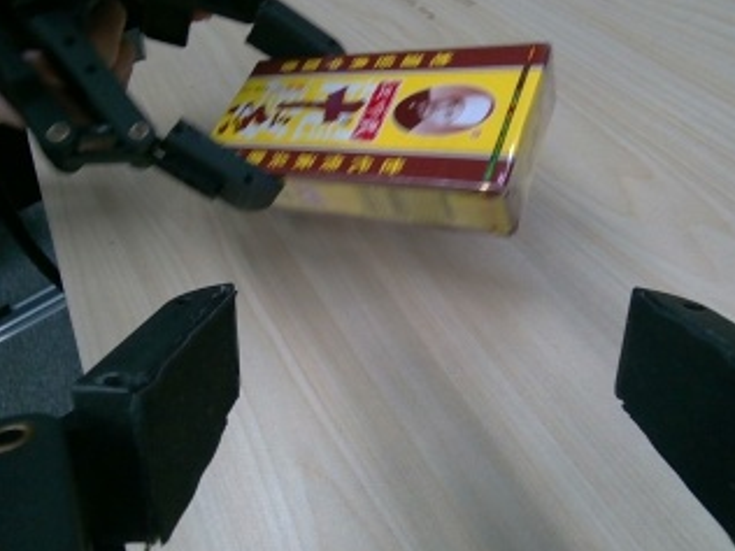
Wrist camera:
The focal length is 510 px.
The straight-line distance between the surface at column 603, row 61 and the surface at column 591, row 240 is 4.7 inches.
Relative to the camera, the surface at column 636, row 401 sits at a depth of 3.5 inches.
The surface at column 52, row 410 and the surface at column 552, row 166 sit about 42.2 inches from each other.
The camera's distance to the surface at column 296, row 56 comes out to 8.0 inches.
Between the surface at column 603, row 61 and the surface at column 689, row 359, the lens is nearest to the surface at column 689, row 359.
